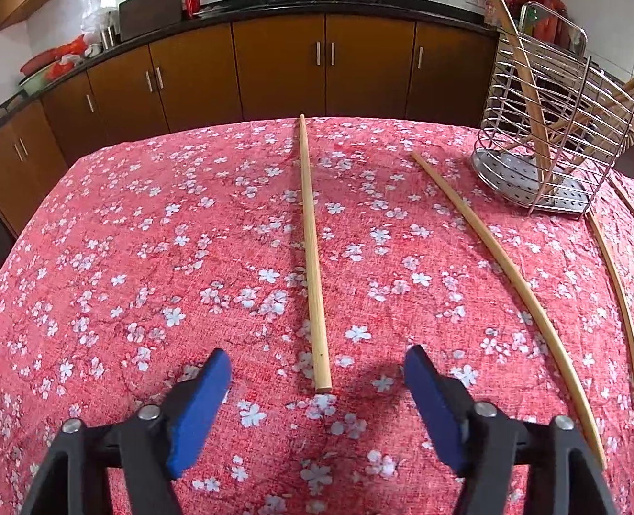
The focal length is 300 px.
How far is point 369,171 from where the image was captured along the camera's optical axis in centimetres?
20.7

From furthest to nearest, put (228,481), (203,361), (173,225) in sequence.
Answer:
(173,225), (203,361), (228,481)

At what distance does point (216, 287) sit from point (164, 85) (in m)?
1.29

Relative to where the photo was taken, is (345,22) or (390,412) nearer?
(390,412)

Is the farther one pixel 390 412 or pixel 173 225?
pixel 173 225

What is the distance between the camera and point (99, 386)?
0.10m

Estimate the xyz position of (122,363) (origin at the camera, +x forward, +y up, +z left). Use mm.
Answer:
(112, -49, 93)

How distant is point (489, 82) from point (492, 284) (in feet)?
4.60

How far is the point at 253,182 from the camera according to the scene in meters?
0.20

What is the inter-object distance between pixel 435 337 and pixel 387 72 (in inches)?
49.33

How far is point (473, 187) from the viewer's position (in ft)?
0.65

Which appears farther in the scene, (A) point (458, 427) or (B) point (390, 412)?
(B) point (390, 412)

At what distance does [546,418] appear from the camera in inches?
3.50

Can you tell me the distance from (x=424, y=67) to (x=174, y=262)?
1298 mm

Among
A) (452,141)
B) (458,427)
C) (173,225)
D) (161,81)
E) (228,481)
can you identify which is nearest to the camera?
(458,427)

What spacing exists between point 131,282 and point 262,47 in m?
1.16

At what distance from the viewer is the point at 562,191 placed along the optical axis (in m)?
0.19

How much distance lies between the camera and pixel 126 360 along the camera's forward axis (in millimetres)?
113

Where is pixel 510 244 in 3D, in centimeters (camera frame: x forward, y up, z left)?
(16.0, 1.0, -12.3)

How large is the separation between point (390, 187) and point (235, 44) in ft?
3.73

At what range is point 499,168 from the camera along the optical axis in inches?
8.06

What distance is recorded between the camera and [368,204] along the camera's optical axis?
182 mm

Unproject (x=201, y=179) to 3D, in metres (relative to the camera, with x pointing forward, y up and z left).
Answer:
(0.207, 0.060, 0.087)
